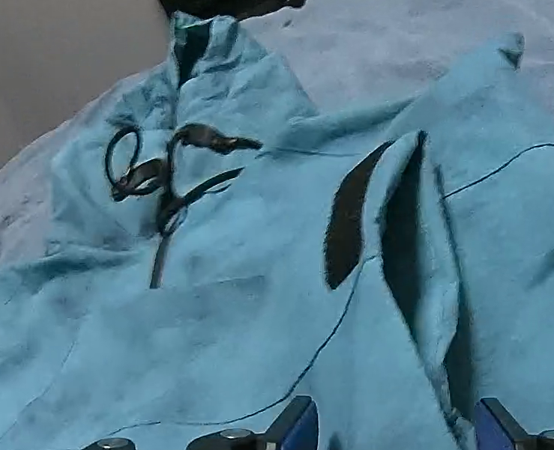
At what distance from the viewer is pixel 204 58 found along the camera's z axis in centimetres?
65.7

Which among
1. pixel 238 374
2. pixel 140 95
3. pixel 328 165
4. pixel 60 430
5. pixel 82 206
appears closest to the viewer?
pixel 238 374

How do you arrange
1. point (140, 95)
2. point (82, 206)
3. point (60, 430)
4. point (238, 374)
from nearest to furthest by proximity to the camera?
point (238, 374) < point (60, 430) < point (82, 206) < point (140, 95)

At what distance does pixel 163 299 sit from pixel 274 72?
30.4 centimetres

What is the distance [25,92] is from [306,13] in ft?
6.711

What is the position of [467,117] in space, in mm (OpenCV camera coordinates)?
(91, -54, 260)

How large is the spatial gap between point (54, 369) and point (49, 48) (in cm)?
231.3

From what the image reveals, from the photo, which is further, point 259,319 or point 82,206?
point 82,206

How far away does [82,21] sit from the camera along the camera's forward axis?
221.5 centimetres

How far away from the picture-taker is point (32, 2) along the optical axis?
7.295ft

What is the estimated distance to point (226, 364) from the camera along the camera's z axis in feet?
0.926

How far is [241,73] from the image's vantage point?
59.2cm

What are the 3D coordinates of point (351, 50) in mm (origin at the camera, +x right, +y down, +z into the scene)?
(77, -198, 608)

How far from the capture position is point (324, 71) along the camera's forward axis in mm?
594

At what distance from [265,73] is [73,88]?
2.096 m

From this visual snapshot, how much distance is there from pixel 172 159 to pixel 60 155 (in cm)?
14.3

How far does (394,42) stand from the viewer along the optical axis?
0.555 metres

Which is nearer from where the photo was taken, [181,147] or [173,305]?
[173,305]

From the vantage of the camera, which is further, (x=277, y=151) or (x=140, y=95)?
(x=140, y=95)

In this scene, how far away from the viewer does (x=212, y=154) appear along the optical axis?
49.8 cm

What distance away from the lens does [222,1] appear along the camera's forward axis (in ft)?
6.168

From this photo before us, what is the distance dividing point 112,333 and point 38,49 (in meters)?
2.377

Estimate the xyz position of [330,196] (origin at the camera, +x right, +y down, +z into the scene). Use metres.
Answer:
(0.034, -0.018, 0.355)
